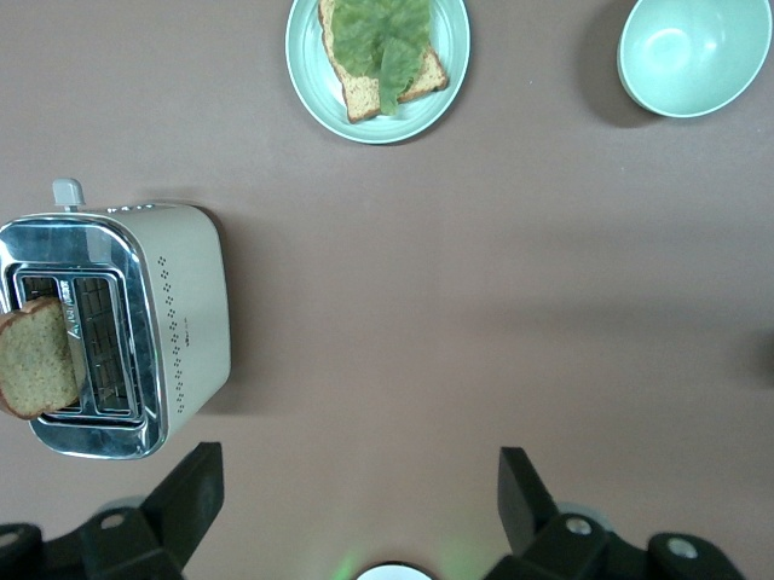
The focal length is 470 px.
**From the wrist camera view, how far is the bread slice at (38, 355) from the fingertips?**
16.5 in.

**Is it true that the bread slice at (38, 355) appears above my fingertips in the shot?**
Yes.

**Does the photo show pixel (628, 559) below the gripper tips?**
Yes.

